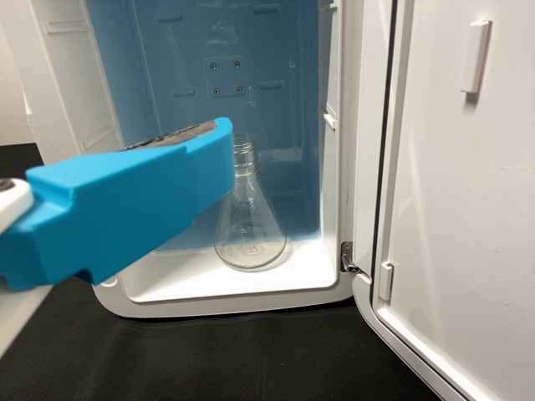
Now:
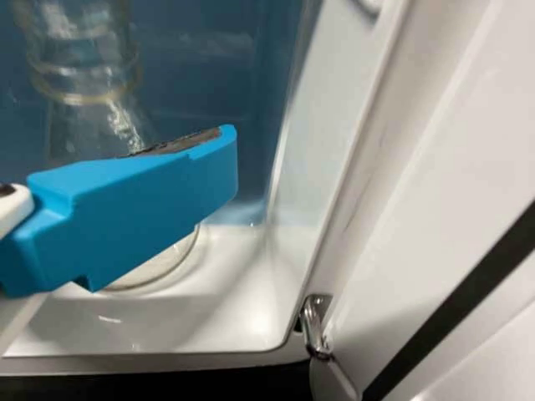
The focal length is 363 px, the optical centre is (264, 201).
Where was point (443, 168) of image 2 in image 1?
[361, 167]
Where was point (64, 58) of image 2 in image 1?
[236, 160]
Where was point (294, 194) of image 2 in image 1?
[328, 203]
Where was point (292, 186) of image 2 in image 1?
[327, 201]
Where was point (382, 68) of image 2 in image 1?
[338, 142]
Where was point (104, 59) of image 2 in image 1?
[248, 160]
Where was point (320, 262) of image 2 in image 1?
[340, 224]
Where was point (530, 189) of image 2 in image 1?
[376, 164]
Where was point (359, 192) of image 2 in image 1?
[345, 186]
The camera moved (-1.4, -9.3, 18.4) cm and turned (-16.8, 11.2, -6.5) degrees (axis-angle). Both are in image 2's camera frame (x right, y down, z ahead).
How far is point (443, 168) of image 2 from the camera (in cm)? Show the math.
Same point in image 1: (361, 167)
Lens distortion: small
With the camera's turn undone = (361, 167) rotated by (16.8, -11.2, 6.5) degrees = (301, 64)
Parallax in x = 301 − 443 = -142 px
Pixels from centre = 301 − 264 = 37 px
Depth = (focal length × move right − pixels from centre × move ahead) / parallax = (363 × (-1.4) − 37 × 18.4) / (-142) = (-508.2 − 680.8) / (-142) = -1189 / (-142) = 8.4 cm
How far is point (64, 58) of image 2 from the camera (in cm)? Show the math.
Same point in image 1: (236, 160)
Lens distortion: small
With the camera's turn undone = (236, 160) rotated by (16.8, -11.2, 6.5) degrees = (169, 34)
Parallax in x = 169 − 64 = 105 px
Pixels from centre = 169 − 264 = -95 px
Depth = (focal length × move right − pixels from centre × move ahead) / parallax = (363 × (-1.4) − (-95) × 18.4) / 105 = (-508.2 − (-1748)) / 105 = 1239.8 / 105 = 11.8 cm
